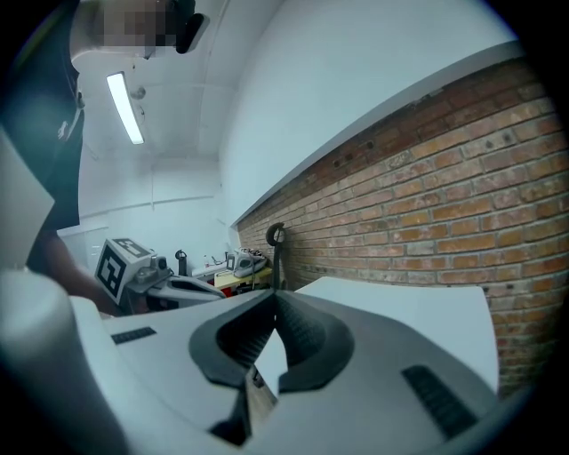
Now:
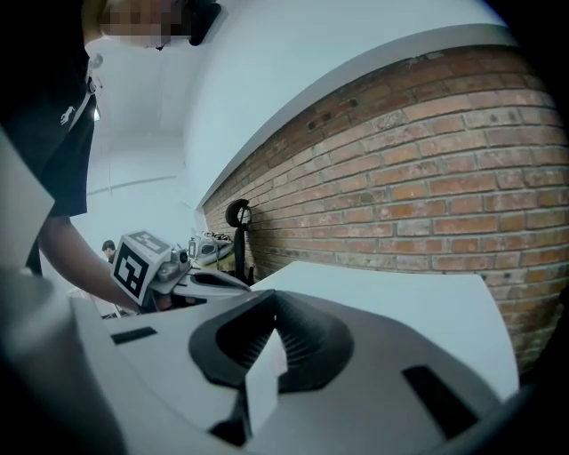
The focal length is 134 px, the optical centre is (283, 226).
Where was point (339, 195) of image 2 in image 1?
[360, 222]
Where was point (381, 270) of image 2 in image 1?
[396, 284]
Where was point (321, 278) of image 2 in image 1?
[345, 290]
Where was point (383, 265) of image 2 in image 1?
[397, 280]
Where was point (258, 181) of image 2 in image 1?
[292, 207]
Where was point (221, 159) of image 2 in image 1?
[260, 187]
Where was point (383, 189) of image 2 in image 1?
[395, 218]
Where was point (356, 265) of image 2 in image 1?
[375, 280]
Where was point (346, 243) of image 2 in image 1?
[366, 262]
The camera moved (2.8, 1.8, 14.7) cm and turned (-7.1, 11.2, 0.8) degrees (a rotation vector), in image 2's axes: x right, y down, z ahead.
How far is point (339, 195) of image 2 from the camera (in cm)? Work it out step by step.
Match in image 1: (360, 222)
Lens distortion: too large to triangulate
Estimated depth: about 48.6 cm
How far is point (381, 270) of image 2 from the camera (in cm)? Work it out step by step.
Match in image 1: (396, 284)
Lens distortion: too large to triangulate
Estimated depth: about 41.4 cm
